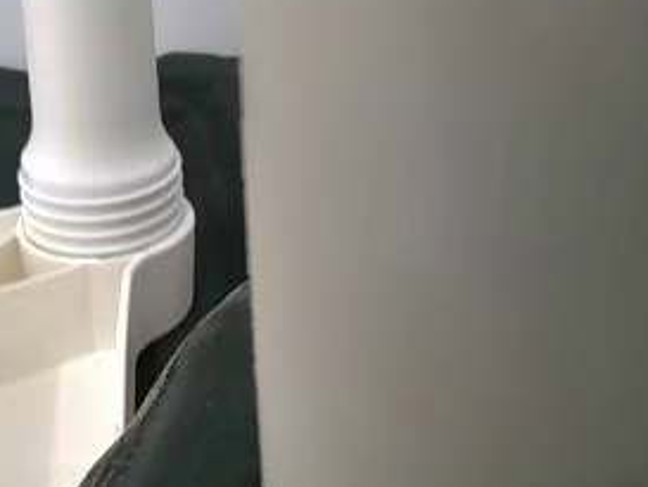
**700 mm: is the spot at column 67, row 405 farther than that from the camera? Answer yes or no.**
No.

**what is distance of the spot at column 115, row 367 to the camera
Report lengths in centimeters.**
Around 29.4 cm.

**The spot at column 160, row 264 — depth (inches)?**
Around 13.0 in.

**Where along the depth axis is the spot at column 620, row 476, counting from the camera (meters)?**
Around 0.052 m.

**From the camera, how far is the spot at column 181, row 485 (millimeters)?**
Around 64 mm.

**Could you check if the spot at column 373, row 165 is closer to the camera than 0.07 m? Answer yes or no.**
Yes.

